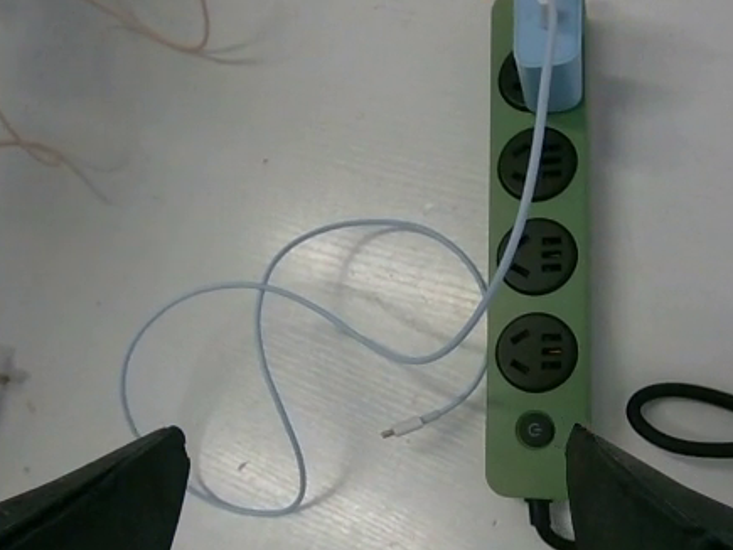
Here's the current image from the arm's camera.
With columns numbered from the right edge, is the column shift that would bring the light blue plug at pixel <529, 29> to the centre positive or negative? positive
Seen from the wrist camera, should the robot steer its gripper right or left to retreat from the green power strip at pixel <538, 316>? left
